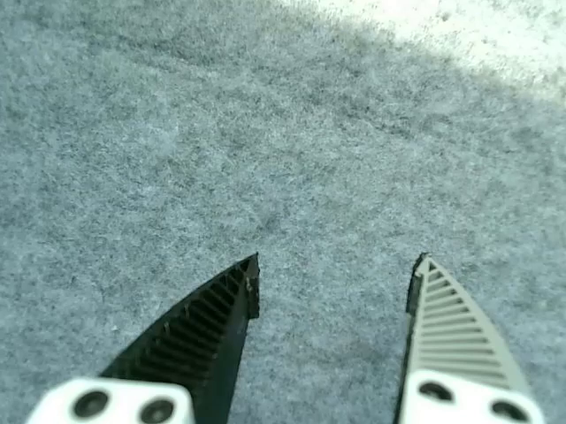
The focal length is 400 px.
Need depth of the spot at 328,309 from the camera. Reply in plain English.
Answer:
The spot at 328,309 sits 15.2 cm from the camera.
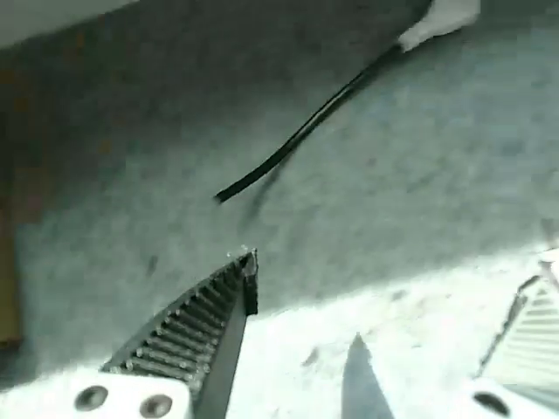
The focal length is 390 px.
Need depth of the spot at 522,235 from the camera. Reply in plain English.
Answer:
The spot at 522,235 sits 19.2 cm from the camera.
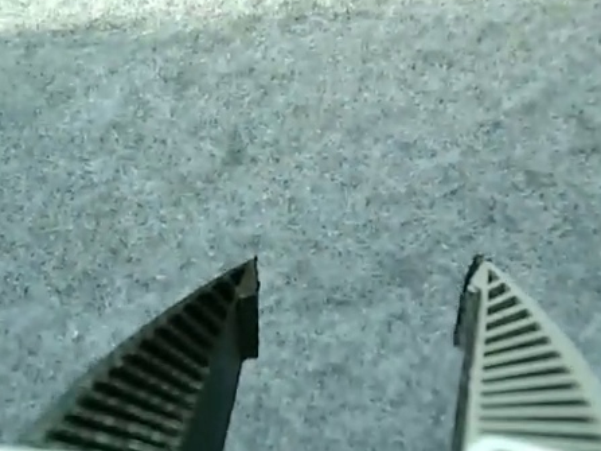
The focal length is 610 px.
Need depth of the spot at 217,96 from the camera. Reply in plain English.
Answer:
The spot at 217,96 sits 19.4 cm from the camera.
